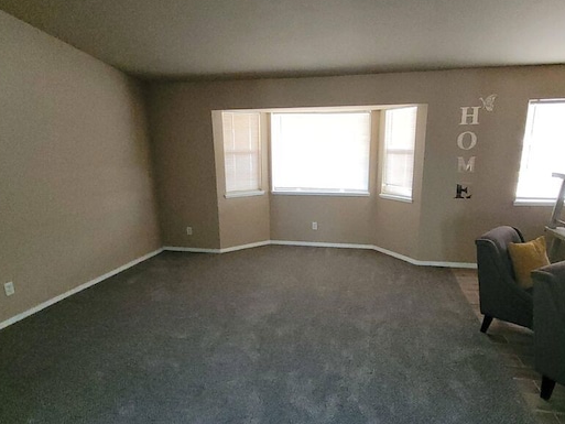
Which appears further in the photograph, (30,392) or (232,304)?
(232,304)

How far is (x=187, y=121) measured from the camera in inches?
187

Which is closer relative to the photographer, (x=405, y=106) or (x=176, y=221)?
(x=405, y=106)

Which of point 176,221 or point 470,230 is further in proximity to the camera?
point 176,221

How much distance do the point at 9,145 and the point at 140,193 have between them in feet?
5.97

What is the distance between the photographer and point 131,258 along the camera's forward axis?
4.54 meters

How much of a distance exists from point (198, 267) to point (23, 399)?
2.43 m

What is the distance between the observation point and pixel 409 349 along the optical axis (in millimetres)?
2367

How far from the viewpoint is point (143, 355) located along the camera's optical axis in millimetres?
2438

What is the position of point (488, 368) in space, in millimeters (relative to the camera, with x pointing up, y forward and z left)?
(-1093, 2112, -1439)

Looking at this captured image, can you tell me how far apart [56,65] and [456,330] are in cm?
445

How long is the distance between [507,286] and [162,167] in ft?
14.9

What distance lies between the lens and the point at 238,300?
334 cm

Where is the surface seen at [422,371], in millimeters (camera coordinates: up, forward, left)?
(-1099, 2110, -963)

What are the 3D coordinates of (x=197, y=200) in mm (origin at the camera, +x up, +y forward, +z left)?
(149, 4916, 1235)

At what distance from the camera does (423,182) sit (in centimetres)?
406

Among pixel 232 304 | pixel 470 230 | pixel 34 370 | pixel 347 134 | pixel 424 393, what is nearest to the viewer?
pixel 424 393

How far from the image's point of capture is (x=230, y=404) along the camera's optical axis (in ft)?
6.25

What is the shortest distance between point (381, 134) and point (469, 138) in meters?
1.22

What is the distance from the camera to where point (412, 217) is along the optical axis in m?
4.26

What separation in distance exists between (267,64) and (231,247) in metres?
2.63

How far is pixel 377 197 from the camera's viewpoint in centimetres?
487

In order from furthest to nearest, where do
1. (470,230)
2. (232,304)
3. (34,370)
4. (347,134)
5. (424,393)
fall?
(347,134), (470,230), (232,304), (34,370), (424,393)
